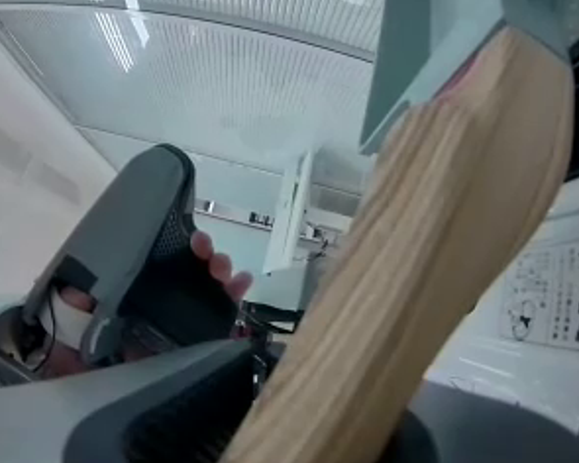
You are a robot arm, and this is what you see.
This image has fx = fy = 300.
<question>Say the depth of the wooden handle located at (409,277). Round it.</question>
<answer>6 centimeters</answer>
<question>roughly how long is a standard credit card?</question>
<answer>about 8.6 cm</answer>
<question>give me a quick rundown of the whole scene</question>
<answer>Tilted indoor view with a ribbed, pale ceiling and white walls behind. A long wooden piece runs diagonally across the right side, near grey-green gripper parts. Someone's fingers show around a dark grey padded part on the left, and there's a white surface with dark markings at the right edge.</answer>
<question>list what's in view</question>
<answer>wooden piece, grey-green gripper parts, fingers, ceiling, whiteboard-like panel with writing</answer>
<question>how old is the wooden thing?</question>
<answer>can't tell its age from a photo</answer>
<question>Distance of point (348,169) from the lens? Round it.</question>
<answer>170 centimeters</answer>
